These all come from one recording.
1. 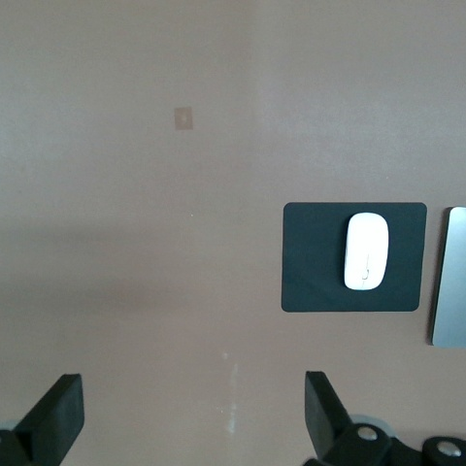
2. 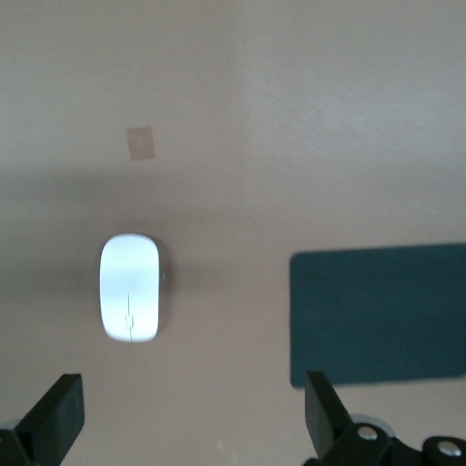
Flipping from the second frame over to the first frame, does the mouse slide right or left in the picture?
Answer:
right
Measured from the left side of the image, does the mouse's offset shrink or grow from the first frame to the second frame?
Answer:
shrink
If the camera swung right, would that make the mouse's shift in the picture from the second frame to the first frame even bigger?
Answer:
no
